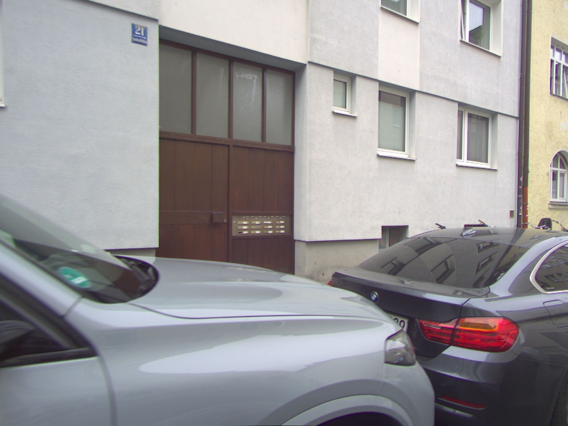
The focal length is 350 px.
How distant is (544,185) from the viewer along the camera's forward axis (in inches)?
414

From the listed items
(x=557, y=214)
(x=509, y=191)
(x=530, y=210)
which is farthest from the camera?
(x=557, y=214)

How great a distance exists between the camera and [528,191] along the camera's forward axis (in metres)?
9.99

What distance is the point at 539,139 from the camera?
1029cm

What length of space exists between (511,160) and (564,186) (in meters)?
3.93

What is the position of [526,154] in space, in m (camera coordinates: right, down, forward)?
(7.36, -1.62, 9.97)

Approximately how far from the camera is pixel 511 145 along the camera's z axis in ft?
30.8

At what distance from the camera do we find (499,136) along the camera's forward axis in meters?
9.17

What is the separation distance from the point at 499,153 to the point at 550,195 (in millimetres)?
3823

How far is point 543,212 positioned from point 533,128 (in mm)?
2481

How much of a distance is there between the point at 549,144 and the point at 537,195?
1.68m

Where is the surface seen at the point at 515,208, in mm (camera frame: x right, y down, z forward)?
(6590, -124, 9324)

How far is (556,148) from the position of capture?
11024mm

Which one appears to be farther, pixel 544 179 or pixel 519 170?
pixel 544 179

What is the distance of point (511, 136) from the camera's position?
9.40 meters

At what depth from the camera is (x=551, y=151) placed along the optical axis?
11132 mm

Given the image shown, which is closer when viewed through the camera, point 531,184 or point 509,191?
point 509,191

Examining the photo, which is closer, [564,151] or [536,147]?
[536,147]

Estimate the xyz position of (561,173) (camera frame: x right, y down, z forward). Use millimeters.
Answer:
(9682, -1290, 11514)

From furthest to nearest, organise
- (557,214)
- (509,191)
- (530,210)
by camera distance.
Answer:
(557,214), (530,210), (509,191)

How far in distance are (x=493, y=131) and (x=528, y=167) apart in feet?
6.83

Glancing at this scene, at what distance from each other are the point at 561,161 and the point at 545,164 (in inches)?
63.0

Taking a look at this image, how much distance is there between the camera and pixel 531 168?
10.1 metres
